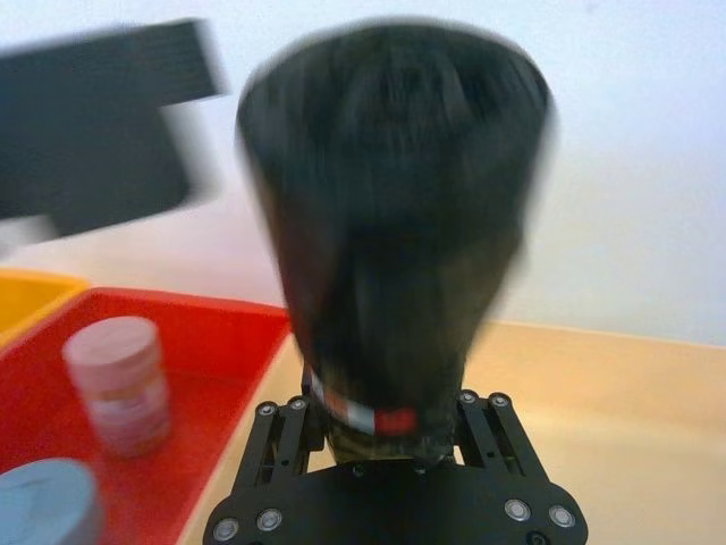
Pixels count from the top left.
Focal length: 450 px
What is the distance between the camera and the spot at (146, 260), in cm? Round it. 42 centimeters.
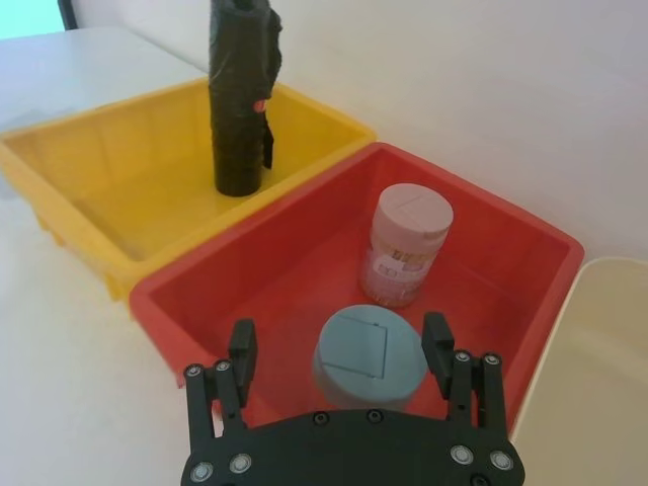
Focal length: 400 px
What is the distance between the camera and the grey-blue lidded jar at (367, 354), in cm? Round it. 17 centimeters.
